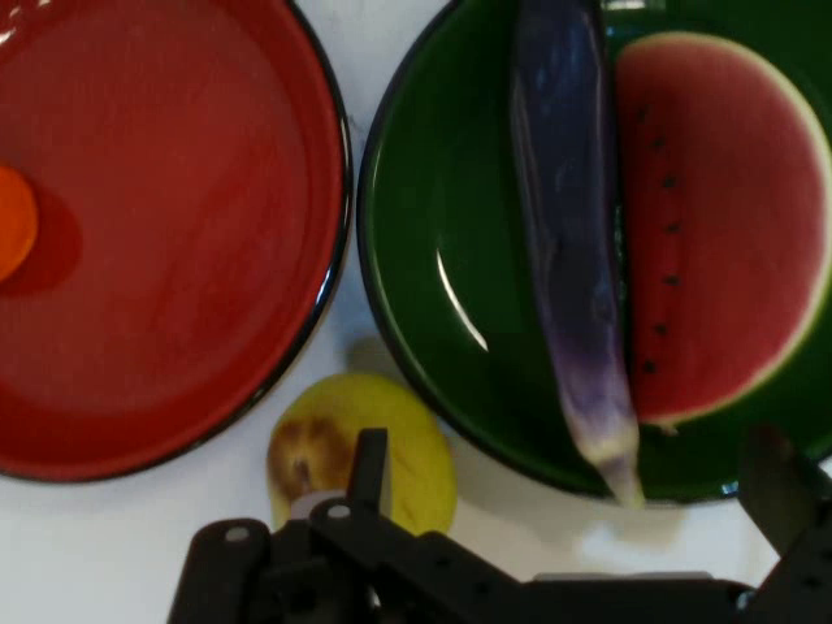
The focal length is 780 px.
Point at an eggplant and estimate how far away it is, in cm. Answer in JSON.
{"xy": [562, 91], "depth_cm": 30.1}
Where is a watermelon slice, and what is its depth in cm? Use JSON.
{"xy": [726, 161], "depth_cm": 28.6}
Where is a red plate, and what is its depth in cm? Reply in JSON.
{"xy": [174, 129], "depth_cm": 36.7}
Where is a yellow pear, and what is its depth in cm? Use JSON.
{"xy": [316, 434], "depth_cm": 25.2}
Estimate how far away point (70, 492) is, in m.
0.360
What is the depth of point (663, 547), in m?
0.318
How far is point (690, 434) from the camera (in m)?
0.302
